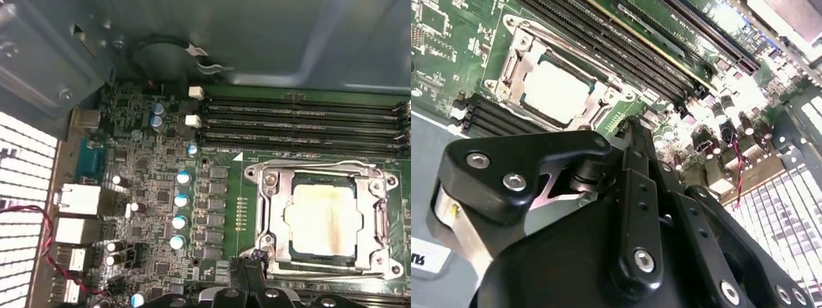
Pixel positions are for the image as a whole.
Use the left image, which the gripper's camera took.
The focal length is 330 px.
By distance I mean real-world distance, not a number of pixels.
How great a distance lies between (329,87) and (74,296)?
0.216m

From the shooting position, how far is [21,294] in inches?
6.99

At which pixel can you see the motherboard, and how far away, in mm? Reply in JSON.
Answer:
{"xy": [161, 188], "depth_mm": 227}

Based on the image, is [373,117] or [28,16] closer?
[28,16]

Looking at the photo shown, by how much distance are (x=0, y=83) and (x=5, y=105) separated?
0.013 meters

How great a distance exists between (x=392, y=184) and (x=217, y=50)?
14.7 cm

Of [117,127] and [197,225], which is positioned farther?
[117,127]

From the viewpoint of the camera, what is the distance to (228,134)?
0.753 ft

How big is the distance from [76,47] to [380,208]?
20.1 cm

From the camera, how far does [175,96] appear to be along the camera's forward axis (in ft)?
0.788

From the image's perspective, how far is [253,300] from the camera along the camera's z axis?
110 millimetres

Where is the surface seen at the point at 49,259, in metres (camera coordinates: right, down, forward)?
(-0.090, 0.062, 0.197)

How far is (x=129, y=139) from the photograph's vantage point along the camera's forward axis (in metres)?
0.236

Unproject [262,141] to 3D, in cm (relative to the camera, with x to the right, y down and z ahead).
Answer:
(3.9, -0.9, 22.5)

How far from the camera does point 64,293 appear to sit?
20.3 cm

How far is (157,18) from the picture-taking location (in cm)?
17.3

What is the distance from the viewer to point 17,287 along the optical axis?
0.568 feet

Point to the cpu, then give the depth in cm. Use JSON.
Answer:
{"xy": [323, 219], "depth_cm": 20.5}
